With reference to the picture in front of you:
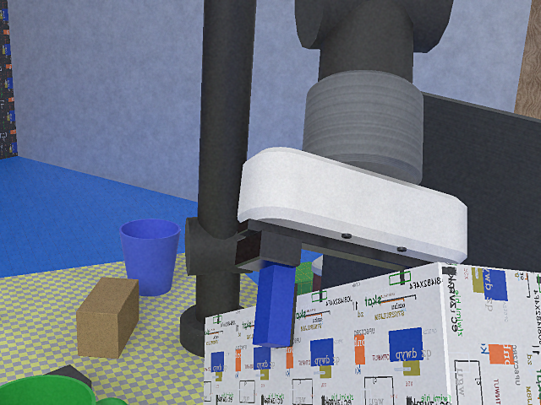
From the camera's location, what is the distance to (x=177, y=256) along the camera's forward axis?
1087mm

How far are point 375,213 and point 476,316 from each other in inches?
4.21

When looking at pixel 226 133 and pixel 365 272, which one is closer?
pixel 226 133

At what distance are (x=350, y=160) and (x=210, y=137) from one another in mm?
401

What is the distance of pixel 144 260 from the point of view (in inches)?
36.14

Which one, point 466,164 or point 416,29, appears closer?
point 416,29

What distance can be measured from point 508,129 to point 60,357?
0.605m

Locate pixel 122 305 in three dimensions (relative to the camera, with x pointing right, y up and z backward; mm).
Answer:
(-174, -122, -788)

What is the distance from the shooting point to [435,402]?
22.5 cm

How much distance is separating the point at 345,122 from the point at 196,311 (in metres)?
0.519

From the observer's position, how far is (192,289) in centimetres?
97.2

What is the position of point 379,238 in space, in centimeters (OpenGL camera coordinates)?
(5.5, -1.8, -33.4)

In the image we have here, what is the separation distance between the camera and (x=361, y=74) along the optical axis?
34.5cm

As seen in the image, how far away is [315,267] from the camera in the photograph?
1.942 m

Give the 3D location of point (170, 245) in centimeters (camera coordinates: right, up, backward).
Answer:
(-13.9, -5.9, -92.5)

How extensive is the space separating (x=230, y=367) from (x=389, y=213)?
0.124m

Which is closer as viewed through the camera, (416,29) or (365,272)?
(416,29)

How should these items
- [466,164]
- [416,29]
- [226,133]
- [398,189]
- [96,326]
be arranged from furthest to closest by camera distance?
[466,164] > [96,326] > [226,133] > [416,29] > [398,189]

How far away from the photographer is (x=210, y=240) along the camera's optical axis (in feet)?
2.492

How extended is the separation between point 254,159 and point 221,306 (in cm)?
48.9

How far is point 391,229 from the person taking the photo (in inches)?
13.21

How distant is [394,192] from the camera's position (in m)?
0.342

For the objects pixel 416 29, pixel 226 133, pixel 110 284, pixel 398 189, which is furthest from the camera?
pixel 110 284
